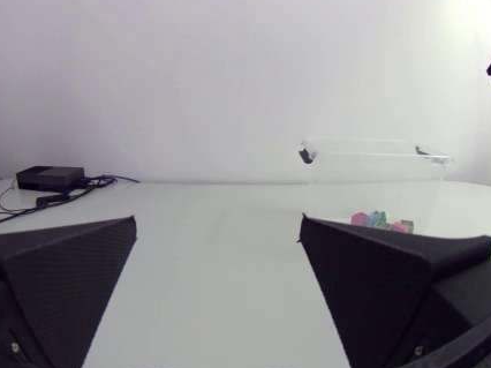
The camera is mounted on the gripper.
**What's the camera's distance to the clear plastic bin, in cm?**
~36.2 cm.

